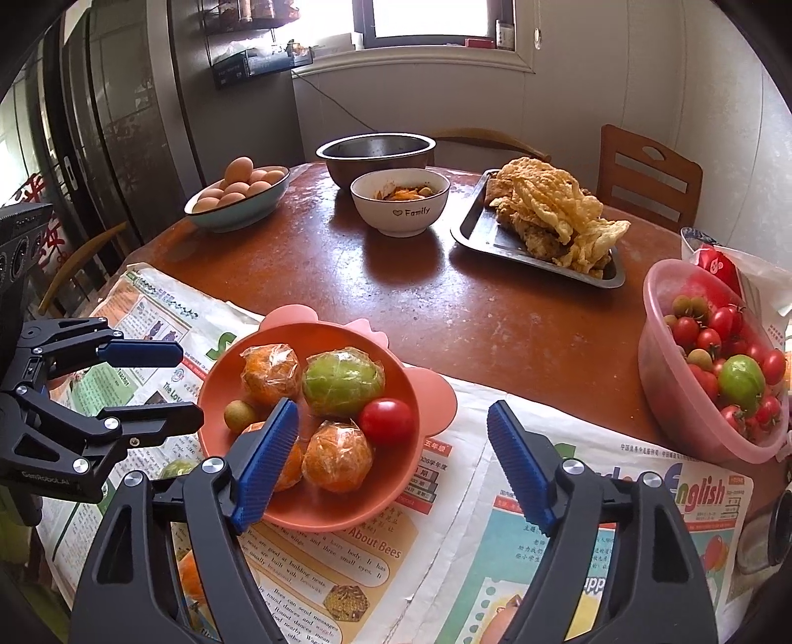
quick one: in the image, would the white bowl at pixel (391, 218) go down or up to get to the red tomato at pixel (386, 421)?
down
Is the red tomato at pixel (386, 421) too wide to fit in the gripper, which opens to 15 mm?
Yes.
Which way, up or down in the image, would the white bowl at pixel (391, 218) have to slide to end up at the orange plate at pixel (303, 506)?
down
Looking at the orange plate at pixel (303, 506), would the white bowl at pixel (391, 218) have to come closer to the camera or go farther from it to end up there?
closer
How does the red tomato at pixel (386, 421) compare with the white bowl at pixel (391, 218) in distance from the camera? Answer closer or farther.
closer
